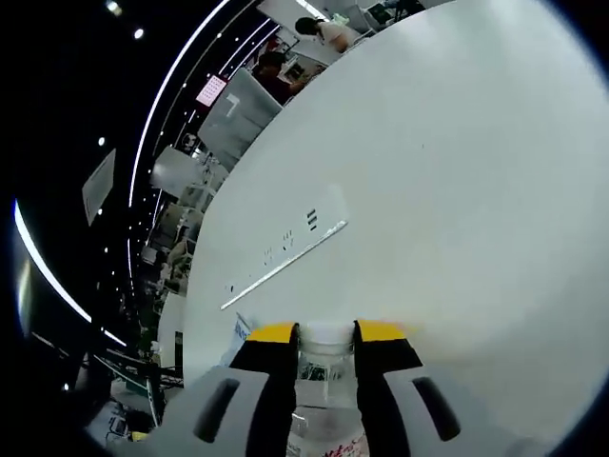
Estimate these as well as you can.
What's the 3D distance the point at (457, 293) to the point at (429, 83)? Reply in plain English. Straight line: 9.2 inches.
If I'm looking through this camera, how far away is the point at (474, 275)? Reply in plain English. 3.6 inches, roughly.
How far is the point at (284, 335) from where the picture was taken? Reply in plain English. The depth is 3.6 inches.
What's farther from the viewpoint: the point at (457, 293) or the point at (388, 250)? Reply in plain English. The point at (388, 250).
Determine whether the point at (214, 326) is located at a distance greater than 27 inches from the camera. Nope
